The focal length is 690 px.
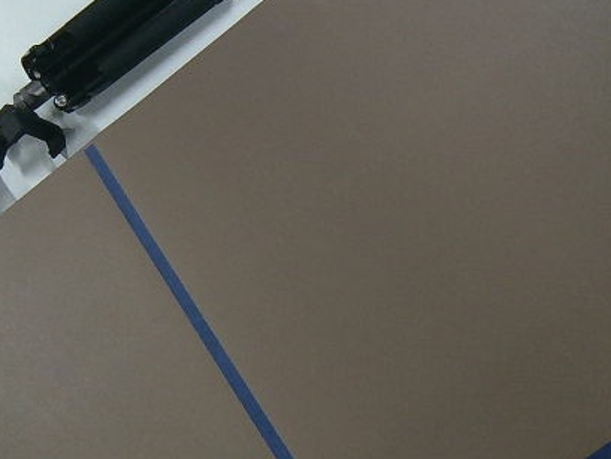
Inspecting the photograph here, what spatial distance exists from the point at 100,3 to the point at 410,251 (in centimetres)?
38.1

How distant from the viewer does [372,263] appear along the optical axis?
474 mm

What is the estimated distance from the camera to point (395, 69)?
0.51 meters

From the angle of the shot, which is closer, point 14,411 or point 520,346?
point 520,346

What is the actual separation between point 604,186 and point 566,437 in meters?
0.16

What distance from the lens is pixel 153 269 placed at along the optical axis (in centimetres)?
51.5

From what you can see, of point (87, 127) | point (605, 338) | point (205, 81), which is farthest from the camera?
point (87, 127)

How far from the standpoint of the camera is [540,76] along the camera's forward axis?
0.48 meters

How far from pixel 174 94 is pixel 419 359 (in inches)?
10.90

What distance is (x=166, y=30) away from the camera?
660 mm

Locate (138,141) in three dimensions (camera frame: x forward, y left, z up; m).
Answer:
(0.546, 0.130, 0.068)

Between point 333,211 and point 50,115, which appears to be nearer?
point 333,211

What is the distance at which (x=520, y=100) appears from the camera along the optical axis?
47.6 centimetres

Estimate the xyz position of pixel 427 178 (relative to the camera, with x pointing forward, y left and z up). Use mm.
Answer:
(479, -84, 34)

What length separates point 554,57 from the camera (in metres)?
0.48

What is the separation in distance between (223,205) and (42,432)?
0.21 metres

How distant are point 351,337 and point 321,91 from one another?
0.594 feet

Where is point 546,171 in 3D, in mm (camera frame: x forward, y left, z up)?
(459, -157, 38)

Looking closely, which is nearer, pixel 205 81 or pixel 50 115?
pixel 205 81

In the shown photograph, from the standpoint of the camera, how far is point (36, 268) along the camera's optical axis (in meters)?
0.54

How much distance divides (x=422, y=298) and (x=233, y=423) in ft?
0.51

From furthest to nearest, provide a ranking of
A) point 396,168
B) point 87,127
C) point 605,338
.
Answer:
point 87,127 > point 396,168 > point 605,338

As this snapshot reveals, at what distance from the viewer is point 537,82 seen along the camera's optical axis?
47.6 cm
